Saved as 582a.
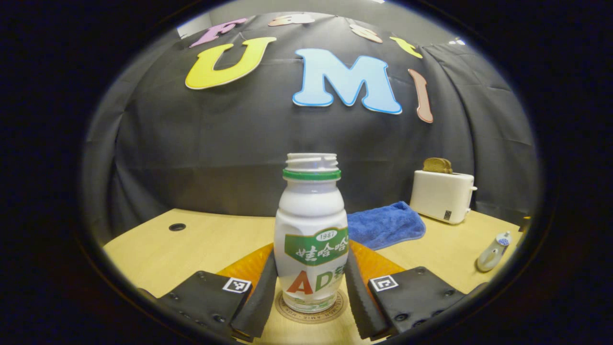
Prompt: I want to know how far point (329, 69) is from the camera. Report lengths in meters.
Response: 0.373m

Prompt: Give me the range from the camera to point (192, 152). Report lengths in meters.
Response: 0.388m

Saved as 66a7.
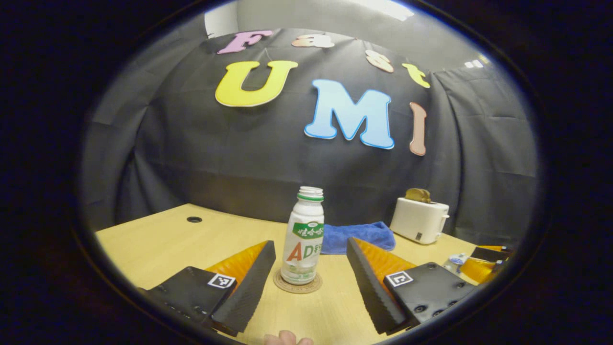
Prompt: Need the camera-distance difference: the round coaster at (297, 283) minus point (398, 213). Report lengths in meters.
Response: -0.315m

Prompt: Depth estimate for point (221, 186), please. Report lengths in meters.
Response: 0.526m

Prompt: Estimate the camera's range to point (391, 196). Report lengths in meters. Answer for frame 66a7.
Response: 0.554m

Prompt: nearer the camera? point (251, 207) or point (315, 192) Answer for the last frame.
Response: point (315, 192)

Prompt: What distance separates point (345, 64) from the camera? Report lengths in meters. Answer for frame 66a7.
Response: 0.533m

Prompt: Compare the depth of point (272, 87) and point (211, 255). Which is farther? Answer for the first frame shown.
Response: point (272, 87)

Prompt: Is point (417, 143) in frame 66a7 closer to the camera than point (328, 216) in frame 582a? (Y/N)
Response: N

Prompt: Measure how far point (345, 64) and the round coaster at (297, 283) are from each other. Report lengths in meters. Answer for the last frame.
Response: 0.900m

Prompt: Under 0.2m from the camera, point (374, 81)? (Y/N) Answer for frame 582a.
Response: N

